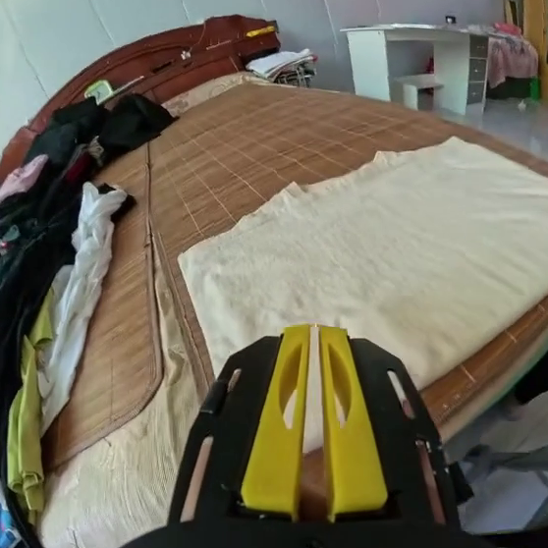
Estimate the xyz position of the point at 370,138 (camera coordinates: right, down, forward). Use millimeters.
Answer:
(207, -318, 583)

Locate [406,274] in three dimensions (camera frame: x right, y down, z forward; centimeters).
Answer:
(14.1, -0.4, 27.8)

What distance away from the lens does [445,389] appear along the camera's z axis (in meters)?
0.177

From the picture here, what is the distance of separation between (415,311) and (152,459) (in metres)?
0.281

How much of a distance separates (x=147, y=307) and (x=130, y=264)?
6.22 inches

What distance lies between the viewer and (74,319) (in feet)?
1.406

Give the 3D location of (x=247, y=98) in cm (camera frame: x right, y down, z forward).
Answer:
(-15.1, -88.7, 128.5)

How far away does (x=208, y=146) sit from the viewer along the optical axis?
864mm

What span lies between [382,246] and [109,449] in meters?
0.402

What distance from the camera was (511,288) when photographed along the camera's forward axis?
0.693ft

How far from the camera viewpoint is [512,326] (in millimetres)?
190

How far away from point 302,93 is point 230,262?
1013 millimetres

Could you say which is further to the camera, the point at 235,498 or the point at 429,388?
the point at 429,388

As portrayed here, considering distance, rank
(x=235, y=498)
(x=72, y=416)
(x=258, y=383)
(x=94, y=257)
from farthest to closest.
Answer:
1. (x=94, y=257)
2. (x=72, y=416)
3. (x=258, y=383)
4. (x=235, y=498)

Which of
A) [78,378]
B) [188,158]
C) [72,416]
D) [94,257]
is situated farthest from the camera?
[188,158]

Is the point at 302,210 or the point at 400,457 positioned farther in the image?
the point at 302,210

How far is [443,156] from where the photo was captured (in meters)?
0.451

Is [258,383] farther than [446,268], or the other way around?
[446,268]

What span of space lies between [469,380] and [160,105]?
194.1 cm

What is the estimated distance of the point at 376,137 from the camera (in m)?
0.581

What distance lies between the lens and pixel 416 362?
195 millimetres

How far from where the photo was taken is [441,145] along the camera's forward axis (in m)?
0.482

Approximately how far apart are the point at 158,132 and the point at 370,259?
1475 mm
